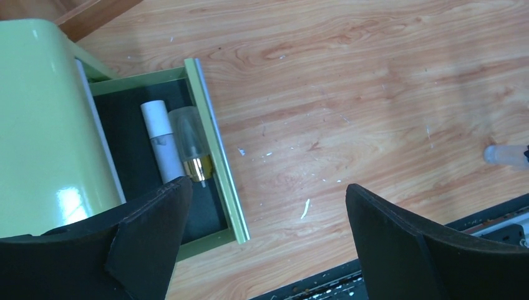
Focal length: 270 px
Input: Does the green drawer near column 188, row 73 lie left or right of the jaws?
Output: Pretty sure it's left.
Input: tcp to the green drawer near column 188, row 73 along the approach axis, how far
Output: I'd say 7.9 in.
